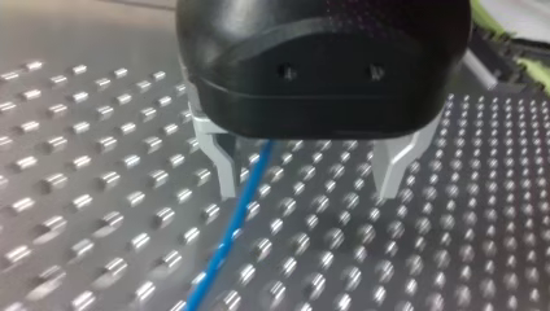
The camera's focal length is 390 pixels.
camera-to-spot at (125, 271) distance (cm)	14.6
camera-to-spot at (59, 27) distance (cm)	21.6
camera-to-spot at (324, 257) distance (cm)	18.2
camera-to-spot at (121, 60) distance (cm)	21.7
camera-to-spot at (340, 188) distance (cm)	21.5
